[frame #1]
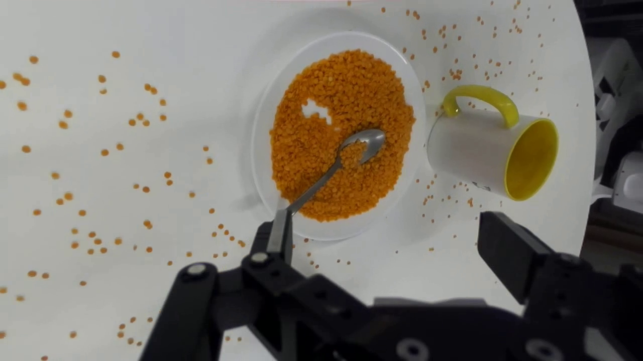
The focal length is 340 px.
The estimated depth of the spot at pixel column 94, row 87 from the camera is 9 inches.
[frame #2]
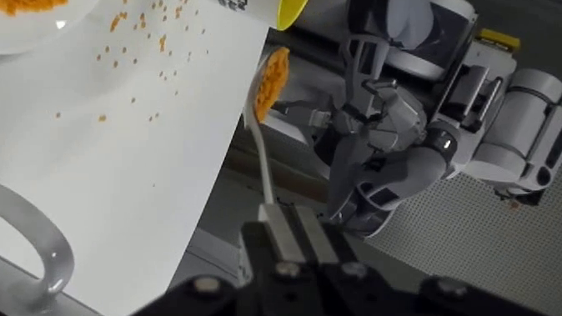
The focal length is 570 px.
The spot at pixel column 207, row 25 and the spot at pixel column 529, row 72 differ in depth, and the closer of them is the spot at pixel column 207, row 25.
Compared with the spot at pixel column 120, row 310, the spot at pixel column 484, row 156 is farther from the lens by 46 inches.
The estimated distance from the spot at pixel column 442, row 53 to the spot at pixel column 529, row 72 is 10 inches.
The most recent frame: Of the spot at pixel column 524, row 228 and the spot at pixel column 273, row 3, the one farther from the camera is the spot at pixel column 524, row 228.
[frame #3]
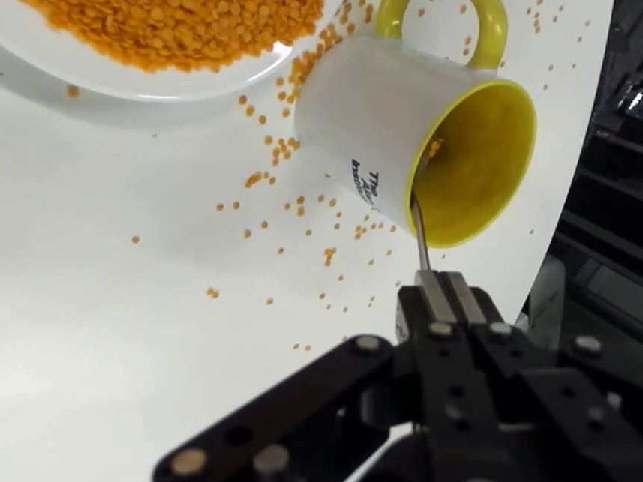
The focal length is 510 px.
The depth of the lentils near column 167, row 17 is 8 inches.
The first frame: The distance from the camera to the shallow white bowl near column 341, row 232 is 13 inches.
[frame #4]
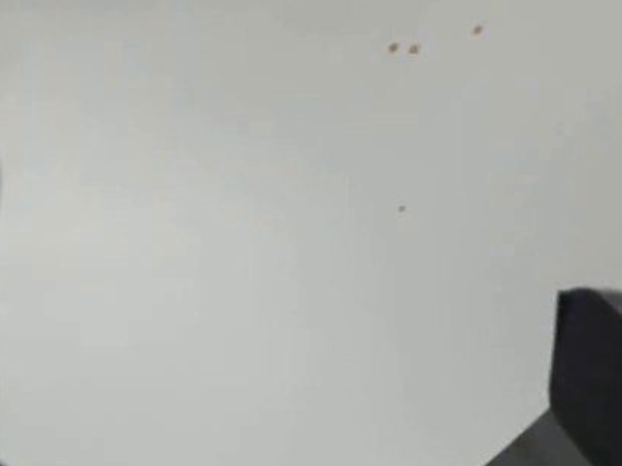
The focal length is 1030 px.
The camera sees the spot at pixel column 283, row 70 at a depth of 19 inches.
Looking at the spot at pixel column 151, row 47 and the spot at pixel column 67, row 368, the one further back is the spot at pixel column 67, row 368.
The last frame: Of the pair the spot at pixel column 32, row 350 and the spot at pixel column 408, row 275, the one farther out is the spot at pixel column 408, row 275.
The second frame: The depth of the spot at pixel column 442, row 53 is 73 inches.
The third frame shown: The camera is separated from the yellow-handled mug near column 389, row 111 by 9 inches.
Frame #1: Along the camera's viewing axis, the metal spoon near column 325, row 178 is 12 inches out.
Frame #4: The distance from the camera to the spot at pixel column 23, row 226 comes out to 18 inches.
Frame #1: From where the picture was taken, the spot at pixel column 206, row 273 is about 4 inches away.
